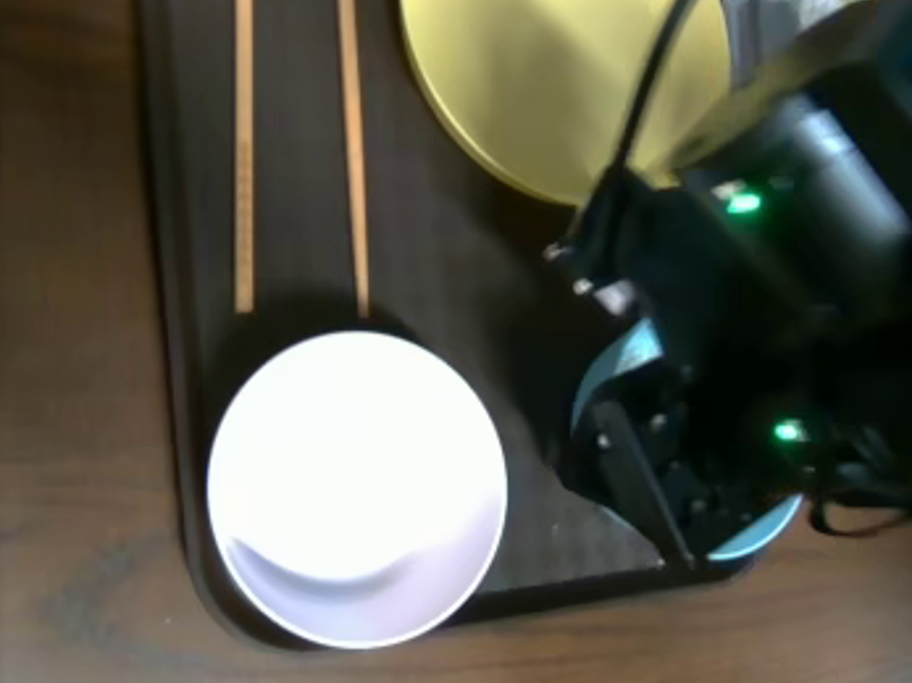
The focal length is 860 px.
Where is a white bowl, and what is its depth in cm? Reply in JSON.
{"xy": [358, 471], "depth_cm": 36.5}
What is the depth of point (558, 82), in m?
0.424
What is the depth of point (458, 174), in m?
0.400
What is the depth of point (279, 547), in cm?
35.3
